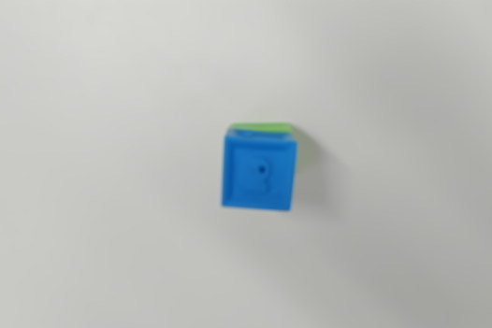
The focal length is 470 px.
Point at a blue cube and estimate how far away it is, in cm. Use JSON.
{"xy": [260, 149], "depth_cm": 35.2}
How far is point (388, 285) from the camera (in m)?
0.495
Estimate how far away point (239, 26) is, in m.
0.421
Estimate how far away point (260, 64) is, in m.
0.430
